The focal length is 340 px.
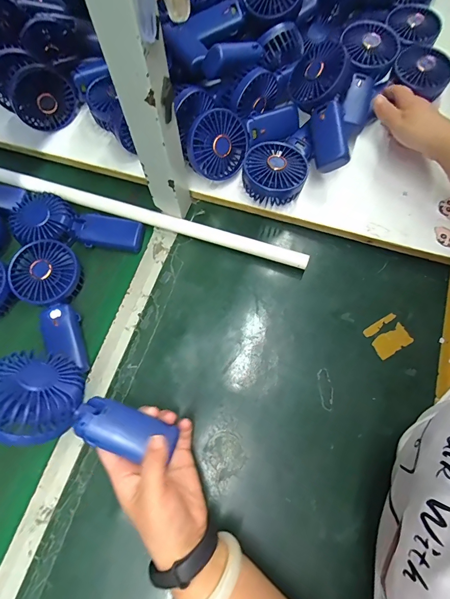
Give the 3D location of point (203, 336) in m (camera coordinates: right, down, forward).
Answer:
(-0.028, 0.048, 0.446)

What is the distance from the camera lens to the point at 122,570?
0.371 meters

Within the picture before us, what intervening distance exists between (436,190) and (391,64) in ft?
0.666

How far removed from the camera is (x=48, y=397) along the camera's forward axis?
0.306m

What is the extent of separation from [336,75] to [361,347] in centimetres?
36.3

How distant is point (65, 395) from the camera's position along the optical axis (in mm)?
311

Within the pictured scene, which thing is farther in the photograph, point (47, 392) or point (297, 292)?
point (297, 292)

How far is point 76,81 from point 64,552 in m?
0.613

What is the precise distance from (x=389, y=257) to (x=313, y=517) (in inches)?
13.53

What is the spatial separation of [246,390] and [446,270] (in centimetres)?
32.3

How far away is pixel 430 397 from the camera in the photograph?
0.423 m

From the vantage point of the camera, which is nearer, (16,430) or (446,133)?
(16,430)

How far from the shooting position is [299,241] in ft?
1.636

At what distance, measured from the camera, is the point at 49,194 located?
1.619 ft

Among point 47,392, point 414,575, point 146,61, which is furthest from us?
point 47,392

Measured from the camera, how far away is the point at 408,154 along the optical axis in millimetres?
496

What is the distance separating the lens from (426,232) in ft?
1.544

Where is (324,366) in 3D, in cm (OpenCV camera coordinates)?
(12.8, 8.6, 43.8)

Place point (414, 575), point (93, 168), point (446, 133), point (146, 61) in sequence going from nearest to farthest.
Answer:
point (414, 575) < point (146, 61) < point (446, 133) < point (93, 168)

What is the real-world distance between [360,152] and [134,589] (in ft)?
2.052

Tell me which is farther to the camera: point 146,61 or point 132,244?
point 132,244

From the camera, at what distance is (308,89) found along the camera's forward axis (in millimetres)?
471

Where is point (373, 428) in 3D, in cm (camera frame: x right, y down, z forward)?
(17.8, 15.5, 41.0)
